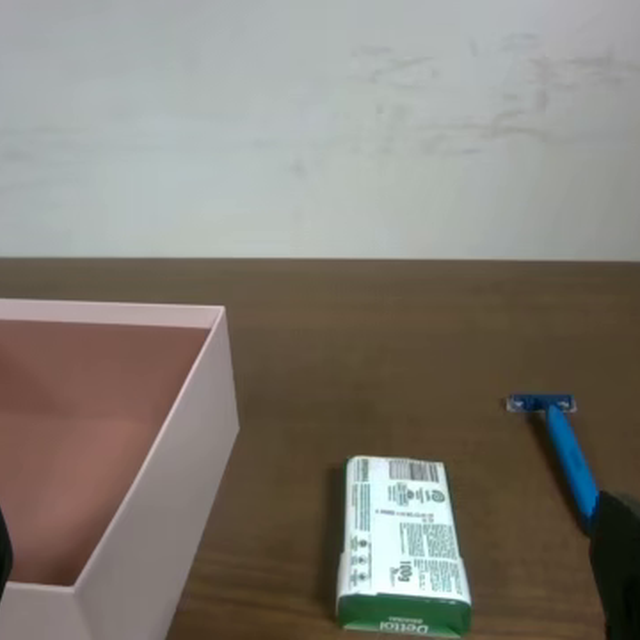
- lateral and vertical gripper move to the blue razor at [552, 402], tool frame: 17.5 cm right, 13.7 cm down.
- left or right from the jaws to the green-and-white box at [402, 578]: Right.
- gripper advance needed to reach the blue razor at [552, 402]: 25.2 cm.
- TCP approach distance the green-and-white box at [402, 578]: 10.7 cm.
